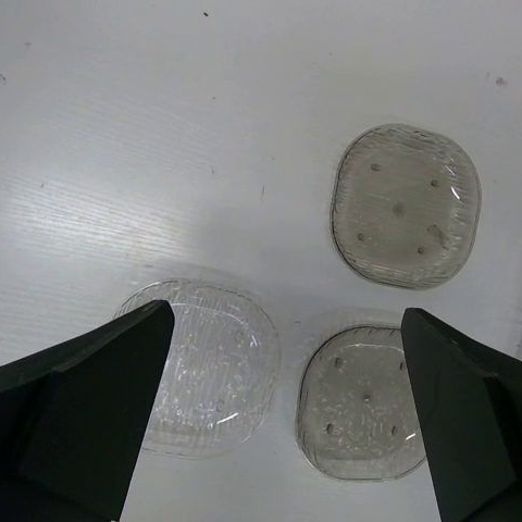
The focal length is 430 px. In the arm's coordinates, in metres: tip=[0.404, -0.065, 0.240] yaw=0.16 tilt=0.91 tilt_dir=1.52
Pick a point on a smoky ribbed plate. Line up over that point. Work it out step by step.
Smoky ribbed plate: pixel (407, 195)
Where the gripper would land: (230, 283)
Gap right in the picture ≈ 0.162 m
Gap up in the picture ≈ 0.082 m
Picture right, in the arm's axes = (cos(yaw), sin(yaw)) = (cos(0.16), sin(0.16)) = (0.987, 0.159)
Picture up, in the arm's axes = (-sin(yaw), cos(yaw)) = (-0.159, 0.987)
Move = gap right × picture right + gap up × picture up = 0.162 × (0.987, 0.159) + 0.082 × (-0.159, 0.987) = (0.147, 0.107) m
Goal = tip + move = (0.404, -0.065) + (0.147, 0.107) = (0.551, 0.042) m
Length of the move = √(0.147² + 0.107²) = 0.182 m
Already lined up (within 0.02 m)? 0.182 ≥ 0.02, so no
